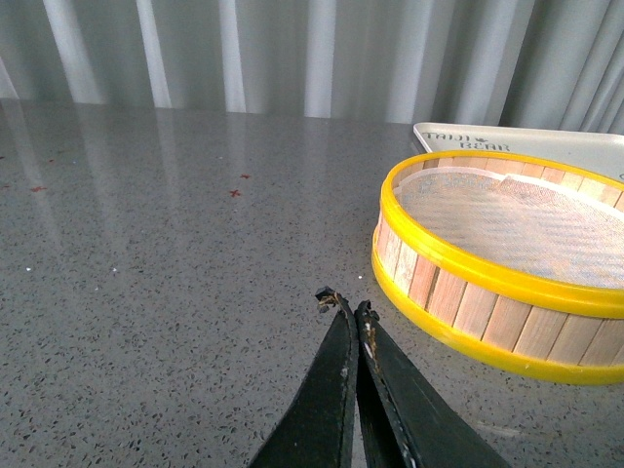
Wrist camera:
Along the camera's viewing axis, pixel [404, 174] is 0.343 metres out.
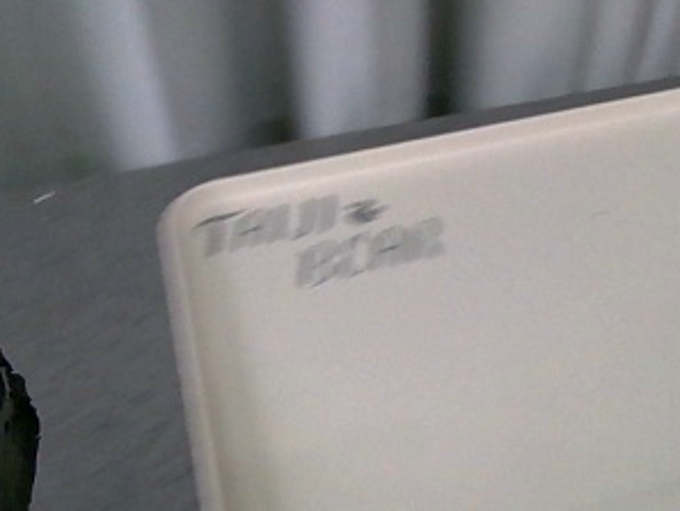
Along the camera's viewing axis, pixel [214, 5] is 0.531 metres out.
